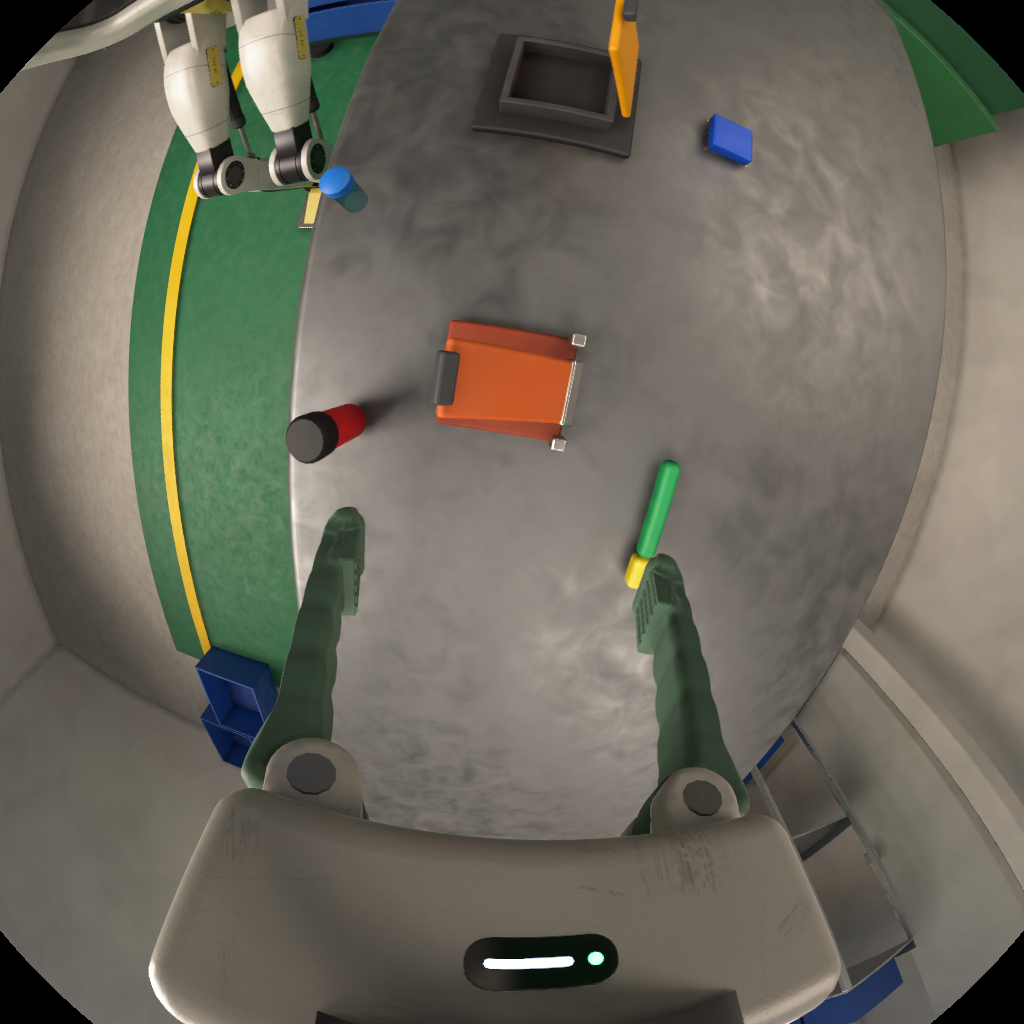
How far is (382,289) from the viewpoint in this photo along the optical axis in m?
0.328

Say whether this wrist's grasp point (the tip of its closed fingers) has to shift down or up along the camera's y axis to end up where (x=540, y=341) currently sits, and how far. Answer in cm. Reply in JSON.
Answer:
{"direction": "up", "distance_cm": 17.7}

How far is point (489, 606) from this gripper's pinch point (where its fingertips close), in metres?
0.293

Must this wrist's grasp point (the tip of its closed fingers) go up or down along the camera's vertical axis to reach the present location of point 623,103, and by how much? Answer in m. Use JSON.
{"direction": "up", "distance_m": 0.371}

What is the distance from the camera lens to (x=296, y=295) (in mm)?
1006

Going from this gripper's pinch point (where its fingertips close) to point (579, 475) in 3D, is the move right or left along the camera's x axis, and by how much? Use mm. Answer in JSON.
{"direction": "right", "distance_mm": 72}

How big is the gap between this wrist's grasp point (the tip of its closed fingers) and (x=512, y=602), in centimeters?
28.9

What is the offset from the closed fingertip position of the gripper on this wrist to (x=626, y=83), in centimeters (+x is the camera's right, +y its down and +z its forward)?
(9.6, -37.1, 0.2)

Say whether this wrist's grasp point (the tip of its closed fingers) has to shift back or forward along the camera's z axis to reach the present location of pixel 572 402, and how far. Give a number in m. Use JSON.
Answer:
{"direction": "forward", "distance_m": 0.161}

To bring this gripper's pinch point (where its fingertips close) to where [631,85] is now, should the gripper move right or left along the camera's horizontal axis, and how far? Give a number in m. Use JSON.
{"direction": "right", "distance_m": 0.109}

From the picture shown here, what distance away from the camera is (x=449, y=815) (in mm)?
652

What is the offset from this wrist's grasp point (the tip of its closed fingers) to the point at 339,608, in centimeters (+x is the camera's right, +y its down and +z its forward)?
(-5.4, 0.9, -5.5)

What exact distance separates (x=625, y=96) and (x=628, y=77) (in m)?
0.022

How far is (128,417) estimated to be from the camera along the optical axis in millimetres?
1106

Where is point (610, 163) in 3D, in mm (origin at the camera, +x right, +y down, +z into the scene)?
(98, -347, 281)

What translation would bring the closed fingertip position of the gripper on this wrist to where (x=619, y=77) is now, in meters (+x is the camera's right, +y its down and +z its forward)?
(0.087, -0.361, -0.008)

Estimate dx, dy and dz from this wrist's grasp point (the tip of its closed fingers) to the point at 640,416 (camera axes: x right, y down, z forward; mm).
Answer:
(132, -119, 203)

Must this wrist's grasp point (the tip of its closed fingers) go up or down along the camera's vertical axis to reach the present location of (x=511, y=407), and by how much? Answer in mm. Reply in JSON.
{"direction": "up", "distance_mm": 103}

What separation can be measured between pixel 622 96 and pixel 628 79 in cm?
2.1

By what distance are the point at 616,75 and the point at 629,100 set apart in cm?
4.6
